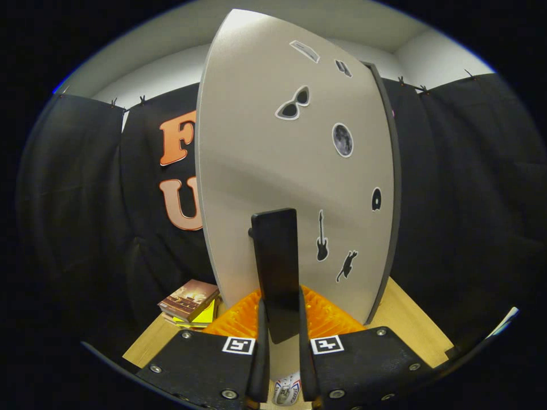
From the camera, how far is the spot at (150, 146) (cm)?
69.5 centimeters
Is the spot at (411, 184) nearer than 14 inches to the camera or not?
no
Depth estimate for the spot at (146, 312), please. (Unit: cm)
62.8 centimeters
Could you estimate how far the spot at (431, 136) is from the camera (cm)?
62.9 centimeters
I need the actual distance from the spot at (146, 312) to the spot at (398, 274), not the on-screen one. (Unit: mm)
1376 millimeters
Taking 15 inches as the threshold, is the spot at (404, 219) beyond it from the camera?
yes
